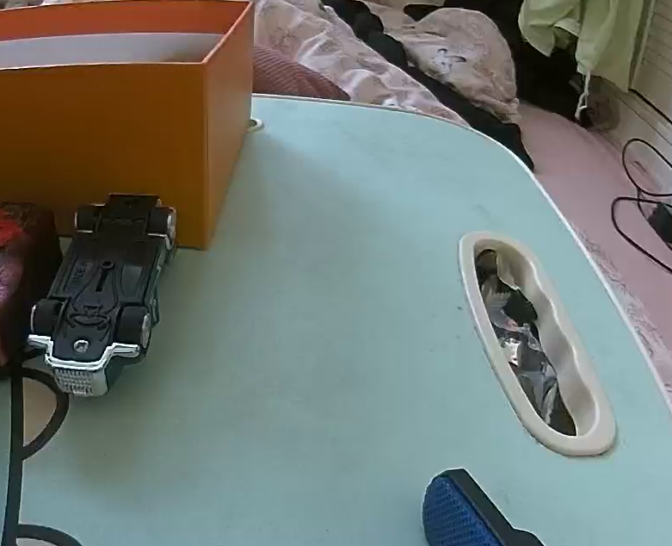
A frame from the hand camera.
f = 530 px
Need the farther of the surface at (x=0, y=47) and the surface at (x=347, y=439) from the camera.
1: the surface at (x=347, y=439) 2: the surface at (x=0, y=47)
2: the surface at (x=0, y=47)
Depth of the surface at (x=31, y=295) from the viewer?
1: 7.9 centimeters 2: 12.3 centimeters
2: 12.3 centimeters
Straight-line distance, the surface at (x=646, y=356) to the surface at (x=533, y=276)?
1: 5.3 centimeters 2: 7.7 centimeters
1: 5.3 centimeters
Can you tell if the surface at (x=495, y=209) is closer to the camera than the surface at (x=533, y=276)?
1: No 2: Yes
1: No
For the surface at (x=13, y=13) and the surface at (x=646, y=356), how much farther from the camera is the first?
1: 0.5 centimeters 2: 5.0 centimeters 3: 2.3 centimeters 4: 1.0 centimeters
2: 5.0 centimeters
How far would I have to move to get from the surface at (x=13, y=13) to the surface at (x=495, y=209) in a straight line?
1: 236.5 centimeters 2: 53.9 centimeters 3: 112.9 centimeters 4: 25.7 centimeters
4: 25.7 centimeters
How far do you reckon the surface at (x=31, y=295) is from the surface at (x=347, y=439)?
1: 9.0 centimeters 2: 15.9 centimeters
1: 9.0 centimeters
